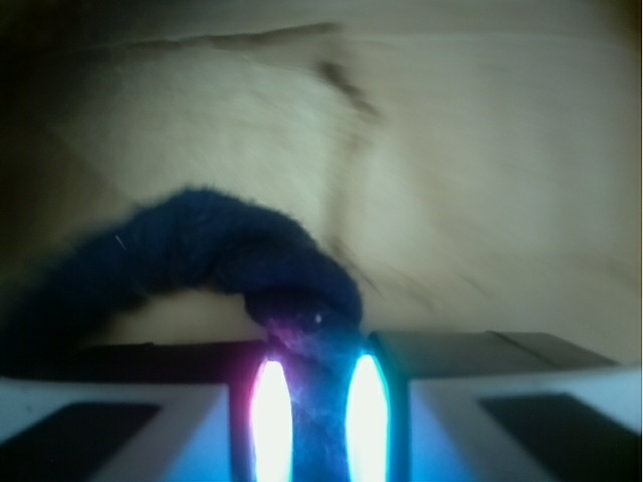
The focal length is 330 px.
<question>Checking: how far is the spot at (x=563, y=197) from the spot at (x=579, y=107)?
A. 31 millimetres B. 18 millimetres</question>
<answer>A</answer>
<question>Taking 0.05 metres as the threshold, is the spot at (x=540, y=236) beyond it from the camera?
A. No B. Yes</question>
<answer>B</answer>
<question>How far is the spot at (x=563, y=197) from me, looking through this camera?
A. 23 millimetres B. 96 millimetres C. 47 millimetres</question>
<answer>B</answer>
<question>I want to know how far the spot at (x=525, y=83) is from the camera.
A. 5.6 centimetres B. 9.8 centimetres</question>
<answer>B</answer>
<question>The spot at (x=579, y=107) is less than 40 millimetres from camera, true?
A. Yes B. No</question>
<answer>B</answer>
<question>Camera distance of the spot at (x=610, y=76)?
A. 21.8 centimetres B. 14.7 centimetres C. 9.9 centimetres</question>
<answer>C</answer>
